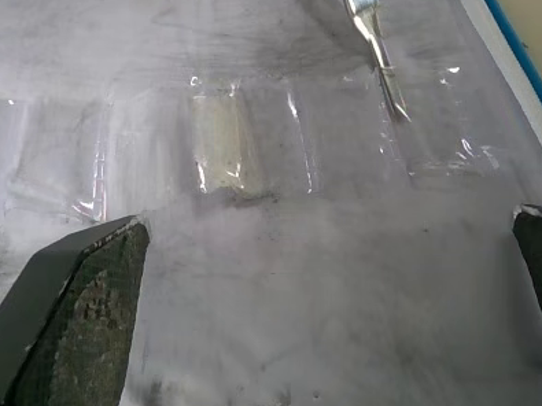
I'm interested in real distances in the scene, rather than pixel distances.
[request] Measure point (399, 125) to point (147, 310), straight line.
[reply] 0.066m
[request] Report the point-to-point distance between point (142, 351) and point (401, 170).
[reply] 0.062m
[request] How far would I have to move to get from point (253, 25) to point (117, 395) in a straight line?
[reply] 0.096m
[request] How far back from the lens is point (117, 395)?
[reply] 0.082m
[request] Judging by depth only, is point (399, 125) nearer to the viewer than point (142, 351)? True or false?
[reply] False
[request] Is point (458, 303) at less than 0.2m from the camera? True or false?
[reply] True
